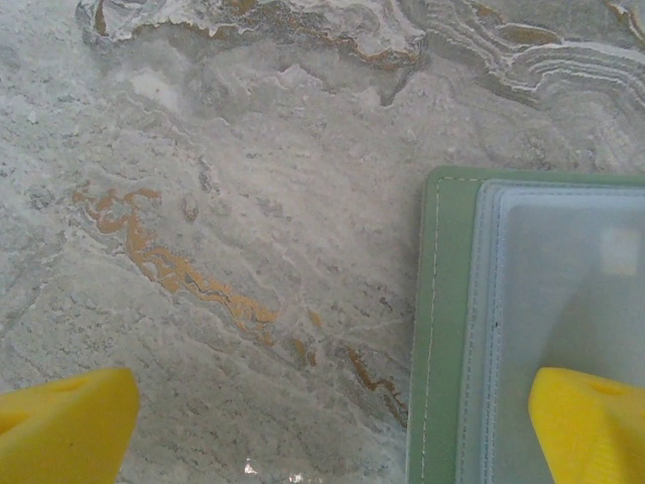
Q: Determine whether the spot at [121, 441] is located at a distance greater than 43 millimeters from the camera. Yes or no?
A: yes
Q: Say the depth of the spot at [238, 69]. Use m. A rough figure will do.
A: about 0.12 meters
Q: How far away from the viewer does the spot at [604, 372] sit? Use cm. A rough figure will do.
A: about 10 centimeters
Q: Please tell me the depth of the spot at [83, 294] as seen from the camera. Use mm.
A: about 116 millimeters
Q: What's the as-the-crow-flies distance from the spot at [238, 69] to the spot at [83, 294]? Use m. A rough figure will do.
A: about 0.08 meters
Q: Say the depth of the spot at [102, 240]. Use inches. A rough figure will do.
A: about 5 inches
